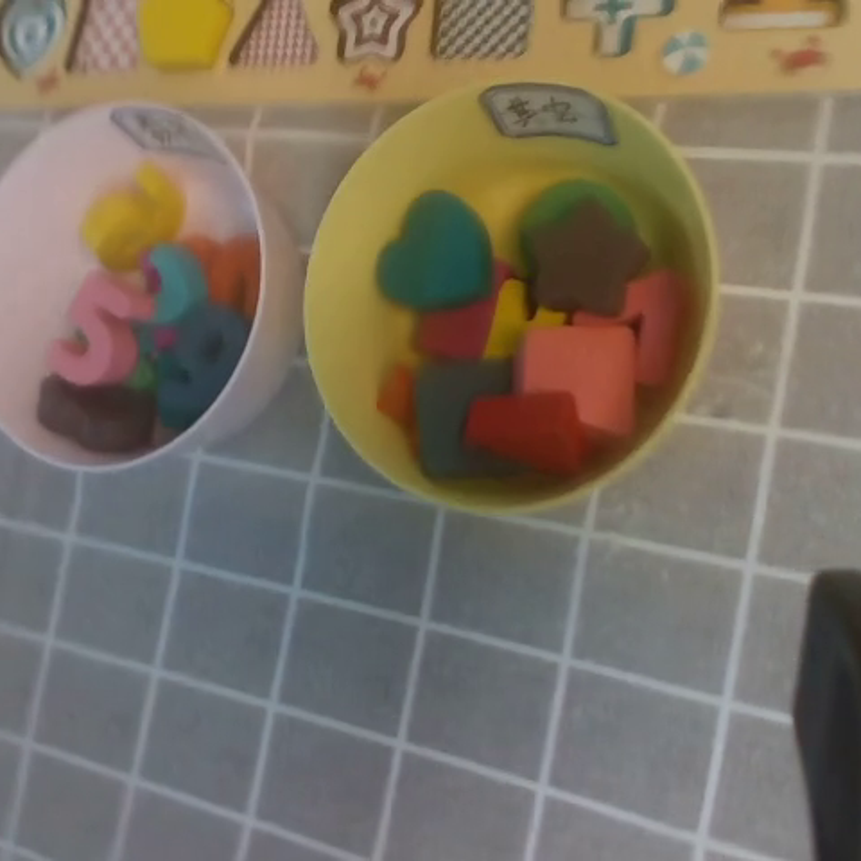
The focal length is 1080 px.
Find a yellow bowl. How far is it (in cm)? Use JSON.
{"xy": [490, 144], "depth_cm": 33.6}
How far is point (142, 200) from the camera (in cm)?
37.7
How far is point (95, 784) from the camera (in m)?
0.394
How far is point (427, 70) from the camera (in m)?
0.361
